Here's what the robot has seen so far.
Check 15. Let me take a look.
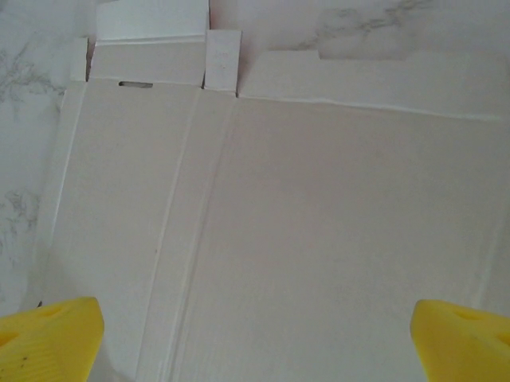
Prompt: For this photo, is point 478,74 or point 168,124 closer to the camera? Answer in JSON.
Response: {"answer": "point 478,74"}

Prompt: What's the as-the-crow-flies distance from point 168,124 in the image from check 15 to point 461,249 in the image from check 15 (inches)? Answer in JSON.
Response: {"answer_in": 6.9}

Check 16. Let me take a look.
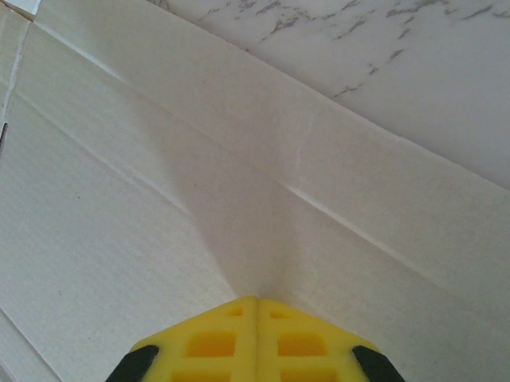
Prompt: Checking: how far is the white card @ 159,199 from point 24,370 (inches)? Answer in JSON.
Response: {"answer_in": 4.8}

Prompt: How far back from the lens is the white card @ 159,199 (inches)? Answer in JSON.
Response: {"answer_in": 4.2}

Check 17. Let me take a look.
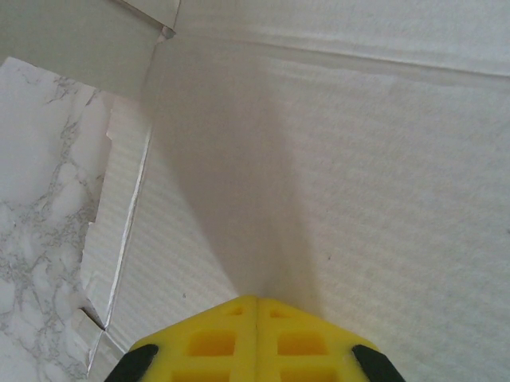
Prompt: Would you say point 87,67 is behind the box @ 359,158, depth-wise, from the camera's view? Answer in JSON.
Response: {"answer": true}

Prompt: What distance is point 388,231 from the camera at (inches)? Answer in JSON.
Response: {"answer_in": 3.0}

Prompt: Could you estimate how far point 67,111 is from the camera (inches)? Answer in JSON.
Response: {"answer_in": 6.3}

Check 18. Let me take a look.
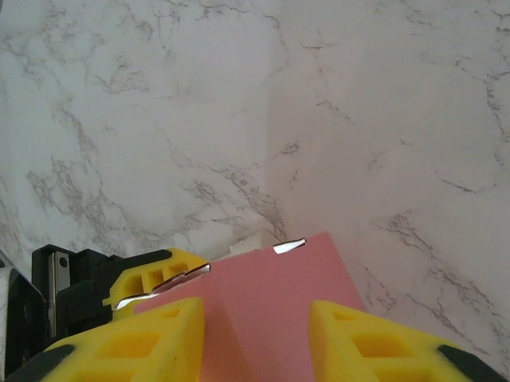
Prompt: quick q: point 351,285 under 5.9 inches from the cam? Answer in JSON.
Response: {"answer": false}

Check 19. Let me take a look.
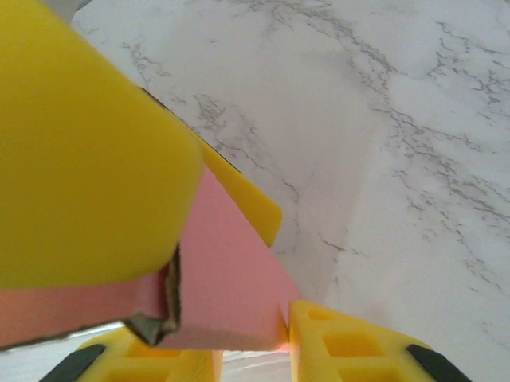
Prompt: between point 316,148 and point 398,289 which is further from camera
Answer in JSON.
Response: {"answer": "point 316,148"}

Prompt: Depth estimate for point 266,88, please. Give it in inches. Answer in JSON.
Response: {"answer_in": 9.2}

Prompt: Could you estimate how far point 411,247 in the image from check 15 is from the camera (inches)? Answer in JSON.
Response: {"answer_in": 5.0}

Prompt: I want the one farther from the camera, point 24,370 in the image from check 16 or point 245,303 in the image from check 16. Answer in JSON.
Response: {"answer": "point 24,370 in the image from check 16"}

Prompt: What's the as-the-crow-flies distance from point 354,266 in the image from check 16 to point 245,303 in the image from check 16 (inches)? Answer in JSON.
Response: {"answer_in": 1.2}

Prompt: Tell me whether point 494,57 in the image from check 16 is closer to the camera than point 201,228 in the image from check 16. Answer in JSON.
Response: {"answer": true}

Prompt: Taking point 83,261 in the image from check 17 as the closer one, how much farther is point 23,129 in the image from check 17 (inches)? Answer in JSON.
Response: {"answer_in": 1.5}

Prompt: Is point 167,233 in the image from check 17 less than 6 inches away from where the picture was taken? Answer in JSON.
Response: {"answer": true}

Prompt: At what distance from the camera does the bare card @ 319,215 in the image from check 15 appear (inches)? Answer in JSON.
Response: {"answer_in": 5.9}

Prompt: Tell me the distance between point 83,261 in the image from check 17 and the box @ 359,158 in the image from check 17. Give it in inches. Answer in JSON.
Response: {"answer_in": 5.4}

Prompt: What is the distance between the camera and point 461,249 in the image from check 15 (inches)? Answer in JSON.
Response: {"answer_in": 4.7}

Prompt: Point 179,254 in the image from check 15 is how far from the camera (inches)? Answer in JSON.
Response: {"answer_in": 7.6}

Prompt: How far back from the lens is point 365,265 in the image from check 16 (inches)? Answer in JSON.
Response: {"answer_in": 3.2}

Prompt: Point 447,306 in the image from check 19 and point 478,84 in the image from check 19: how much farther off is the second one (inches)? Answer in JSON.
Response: {"answer_in": 2.0}

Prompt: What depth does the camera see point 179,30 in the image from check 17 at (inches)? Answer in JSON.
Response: {"answer_in": 4.6}

